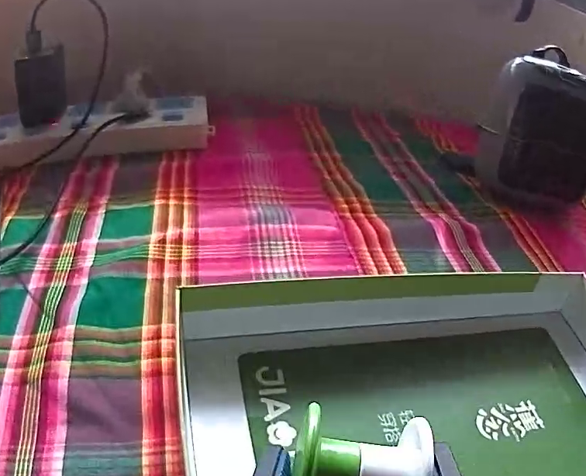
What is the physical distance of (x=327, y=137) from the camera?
1.521ft

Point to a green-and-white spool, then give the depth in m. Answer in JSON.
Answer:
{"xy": [365, 475], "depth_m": 0.100}

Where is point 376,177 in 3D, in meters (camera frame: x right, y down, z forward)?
(0.070, -0.053, 0.405)

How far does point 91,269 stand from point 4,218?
0.357 feet

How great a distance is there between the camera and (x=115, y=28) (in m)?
0.46

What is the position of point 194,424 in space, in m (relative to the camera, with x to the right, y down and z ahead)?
(-0.044, 0.079, 0.194)

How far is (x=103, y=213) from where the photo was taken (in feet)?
1.05

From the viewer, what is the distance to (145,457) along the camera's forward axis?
0.18 meters

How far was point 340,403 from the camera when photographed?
8.29 inches

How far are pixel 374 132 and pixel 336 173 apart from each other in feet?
0.40

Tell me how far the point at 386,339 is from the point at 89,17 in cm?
44.9

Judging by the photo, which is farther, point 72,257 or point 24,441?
point 72,257

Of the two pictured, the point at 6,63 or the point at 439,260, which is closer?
the point at 439,260

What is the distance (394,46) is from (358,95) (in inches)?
2.86

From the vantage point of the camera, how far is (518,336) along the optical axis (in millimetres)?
259

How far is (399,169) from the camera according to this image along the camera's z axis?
0.43 m

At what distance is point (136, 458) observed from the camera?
7.02 inches

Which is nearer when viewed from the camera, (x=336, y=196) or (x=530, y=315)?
(x=530, y=315)

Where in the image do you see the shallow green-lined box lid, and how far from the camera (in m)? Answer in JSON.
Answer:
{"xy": [392, 304], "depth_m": 0.244}
